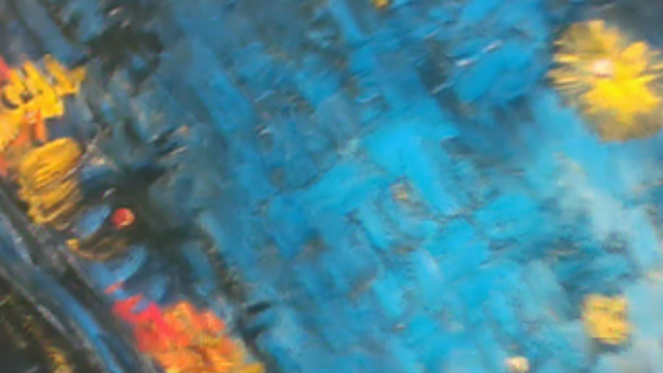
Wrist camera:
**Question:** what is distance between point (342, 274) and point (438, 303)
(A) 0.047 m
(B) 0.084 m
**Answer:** (A)

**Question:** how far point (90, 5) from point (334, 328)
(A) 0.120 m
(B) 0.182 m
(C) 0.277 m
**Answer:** (B)

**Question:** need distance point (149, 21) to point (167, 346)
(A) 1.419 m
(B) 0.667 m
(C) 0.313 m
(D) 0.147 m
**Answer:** (D)

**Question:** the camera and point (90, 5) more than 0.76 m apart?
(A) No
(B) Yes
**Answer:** (A)

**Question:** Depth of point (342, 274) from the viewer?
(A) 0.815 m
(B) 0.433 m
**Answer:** (B)

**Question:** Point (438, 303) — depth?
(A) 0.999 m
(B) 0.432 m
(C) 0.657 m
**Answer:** (B)

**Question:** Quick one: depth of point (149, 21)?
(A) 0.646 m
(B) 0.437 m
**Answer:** (B)

